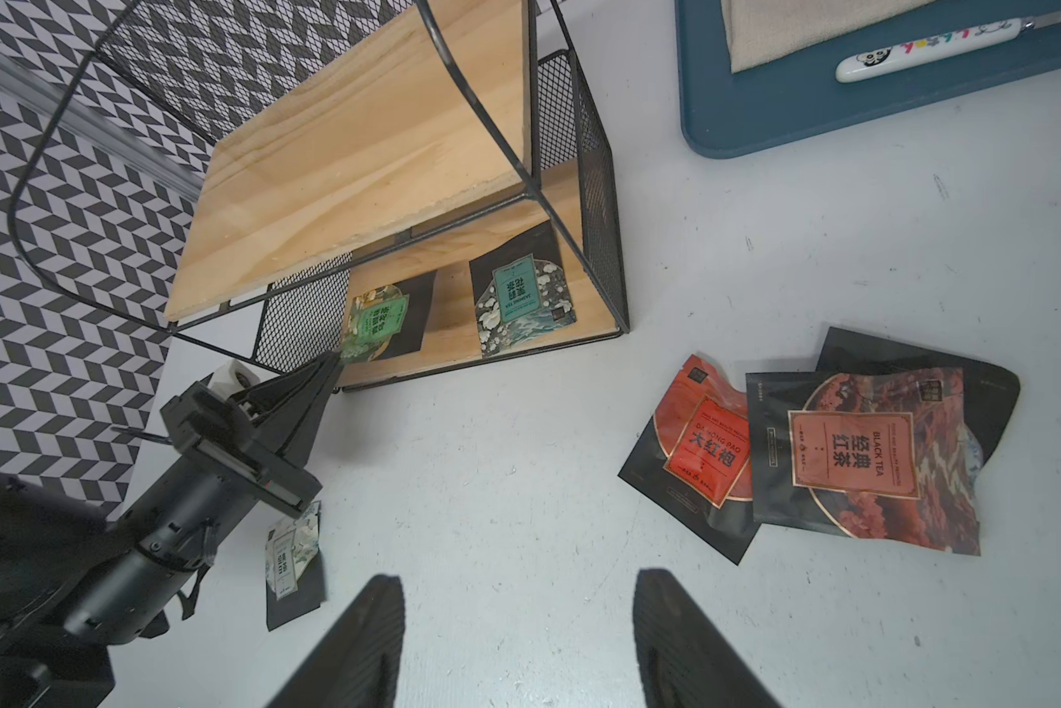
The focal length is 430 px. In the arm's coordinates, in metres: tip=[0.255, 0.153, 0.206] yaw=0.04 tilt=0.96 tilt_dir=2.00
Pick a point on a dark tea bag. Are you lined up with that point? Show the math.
Dark tea bag: at (906, 356)
Spot straight below the gripper: (643, 555)
Error right in the image: about 0.145 m
Error up in the image: about 0.092 m
Image right, in the arm's axes = (cos(yaw), sin(yaw)) = (cos(0.04), sin(0.04)) = (0.999, 0.040)
Image up, in the arm's axes = (-sin(yaw), cos(yaw)) = (-0.040, 0.999)
Move = error right * image right + error up * image up = 0.145 * (0.999, 0.040) + 0.092 * (-0.040, 0.999) = (0.141, 0.098) m
Target = tip + move = (0.255, 0.153) + (0.141, 0.098) = (0.396, 0.251) m
Length of the move = sqrt(0.141^2 + 0.098^2) = 0.172 m
Lined up (within 0.02 m)? 0.172 >= 0.02, so no
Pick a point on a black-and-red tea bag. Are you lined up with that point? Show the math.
Black-and-red tea bag: at (860, 460)
Spot straight below the gripper: (643, 555)
Error right in the image: about 0.110 m
Error up in the image: about 0.042 m
Image right, in the arm's axes = (cos(yaw), sin(yaw)) = (cos(0.04), sin(0.04)) = (0.999, 0.040)
Image up, in the arm's axes = (-sin(yaw), cos(yaw)) = (-0.040, 0.999)
Move = error right * image right + error up * image up = 0.110 * (0.999, 0.040) + 0.042 * (-0.040, 0.999) = (0.108, 0.046) m
Target = tip + move = (0.255, 0.153) + (0.108, 0.046) = (0.363, 0.199) m
Length of the move = sqrt(0.108^2 + 0.046^2) = 0.117 m
Lined up (within 0.02 m)? 0.117 >= 0.02, so no
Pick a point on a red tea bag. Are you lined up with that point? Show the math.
Red tea bag: at (700, 451)
Spot straight below the gripper: (643, 555)
Error right in the image: about 0.040 m
Error up in the image: about 0.052 m
Image right, in the arm's axes = (cos(yaw), sin(yaw)) = (cos(0.04), sin(0.04)) = (0.999, 0.040)
Image up, in the arm's axes = (-sin(yaw), cos(yaw)) = (-0.040, 0.999)
Move = error right * image right + error up * image up = 0.040 * (0.999, 0.040) + 0.052 * (-0.040, 0.999) = (0.038, 0.054) m
Target = tip + move = (0.255, 0.153) + (0.038, 0.054) = (0.293, 0.207) m
Length of the move = sqrt(0.038^2 + 0.054^2) = 0.066 m
Lined up (within 0.02 m)? 0.066 >= 0.02, so no
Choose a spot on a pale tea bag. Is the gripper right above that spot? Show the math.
Pale tea bag: at (292, 549)
Spot straight below the gripper: (643, 555)
Error right in the image: about -0.300 m
Error up in the image: about -0.005 m
Image right, in the arm's axes = (cos(yaw), sin(yaw)) = (cos(0.04), sin(0.04)) = (0.999, 0.040)
Image up, in the arm's axes = (-sin(yaw), cos(yaw)) = (-0.040, 0.999)
Move = error right * image right + error up * image up = -0.300 * (0.999, 0.040) + (-0.005) * (-0.040, 0.999) = (-0.299, -0.017) m
Target = tip + move = (0.255, 0.153) + (-0.299, -0.017) = (-0.044, 0.136) m
Length of the move = sqrt((-0.299)^2 + (-0.017)^2) = 0.299 m
Lined up (within 0.02 m)? 0.299 >= 0.02, so no
